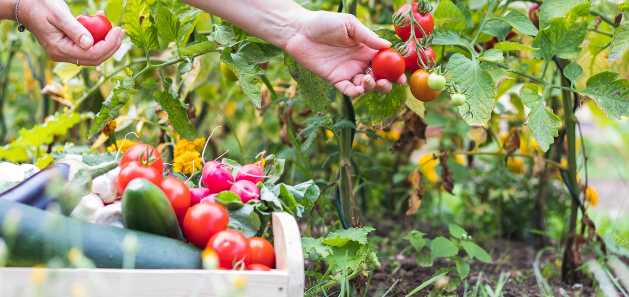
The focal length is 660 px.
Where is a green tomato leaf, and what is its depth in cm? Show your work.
Position in the image: (473, 89)
Edge pixels: (459, 53), (485, 123)
Apparent size = √((485 − 459)² + (123 − 53)²) = 75 px
True size ≈ 10.6 cm
Distance = focal length × true size ÷ apparent size = 660 × 10.6 ÷ 75 = 93.3 cm
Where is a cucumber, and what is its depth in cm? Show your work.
Position in the image: (149, 209)
Edge pixels: (125, 187), (182, 239)
Apparent size = √((182 − 125)² + (239 − 187)²) = 77 px
True size ≈ 8.9 cm
Distance = focal length × true size ÷ apparent size = 660 × 8.9 ÷ 77 = 76.3 cm
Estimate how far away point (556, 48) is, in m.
1.02
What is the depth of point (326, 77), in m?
1.02
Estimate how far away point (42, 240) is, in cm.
72.9
